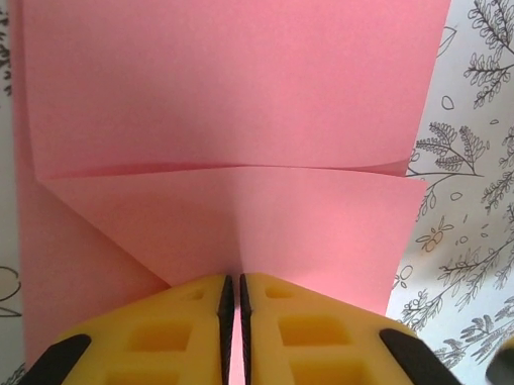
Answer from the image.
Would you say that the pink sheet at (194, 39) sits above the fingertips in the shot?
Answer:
yes
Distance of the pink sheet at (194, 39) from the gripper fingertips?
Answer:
5.9 cm
